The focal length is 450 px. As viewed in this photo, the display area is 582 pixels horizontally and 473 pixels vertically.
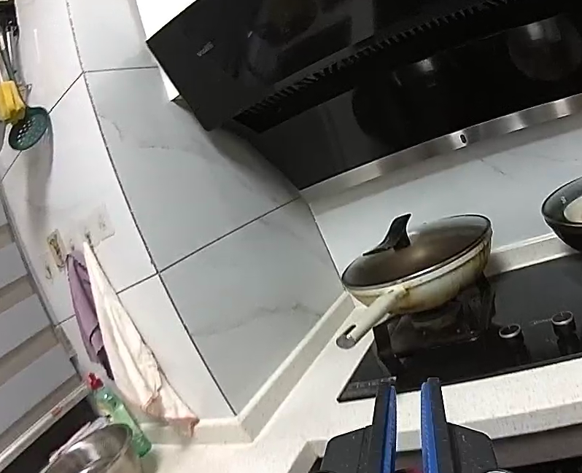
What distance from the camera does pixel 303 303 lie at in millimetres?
1097

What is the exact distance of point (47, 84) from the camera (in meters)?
0.792

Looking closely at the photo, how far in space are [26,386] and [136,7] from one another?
87.3 centimetres

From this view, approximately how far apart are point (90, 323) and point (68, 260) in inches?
5.49

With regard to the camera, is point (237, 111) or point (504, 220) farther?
point (504, 220)

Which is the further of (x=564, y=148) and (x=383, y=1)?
(x=564, y=148)

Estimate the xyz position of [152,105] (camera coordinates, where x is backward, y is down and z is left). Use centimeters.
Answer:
(-86.5, -26.4, 29.2)

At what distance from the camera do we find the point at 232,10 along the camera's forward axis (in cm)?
75.7

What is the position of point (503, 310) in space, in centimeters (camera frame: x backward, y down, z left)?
(-81.3, 14.5, -41.6)

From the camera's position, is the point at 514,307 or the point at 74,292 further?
the point at 74,292

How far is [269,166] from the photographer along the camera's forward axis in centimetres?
114.7

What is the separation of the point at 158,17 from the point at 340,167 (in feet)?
1.853

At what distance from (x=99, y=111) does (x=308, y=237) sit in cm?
65.2

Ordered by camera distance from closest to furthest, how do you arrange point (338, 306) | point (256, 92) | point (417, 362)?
point (417, 362) → point (256, 92) → point (338, 306)

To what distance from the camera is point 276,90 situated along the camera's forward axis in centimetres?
84.9

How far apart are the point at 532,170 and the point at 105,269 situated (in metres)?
0.960

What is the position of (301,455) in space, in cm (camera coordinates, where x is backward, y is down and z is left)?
(-69.1, 35.8, -0.4)

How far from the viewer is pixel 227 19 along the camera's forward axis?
77.2cm

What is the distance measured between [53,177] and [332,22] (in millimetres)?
625

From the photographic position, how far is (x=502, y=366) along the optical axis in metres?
0.635

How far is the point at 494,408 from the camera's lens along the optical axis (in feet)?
1.825

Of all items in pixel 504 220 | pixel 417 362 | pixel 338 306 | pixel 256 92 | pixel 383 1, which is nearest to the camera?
pixel 383 1

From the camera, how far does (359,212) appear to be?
1.194 m
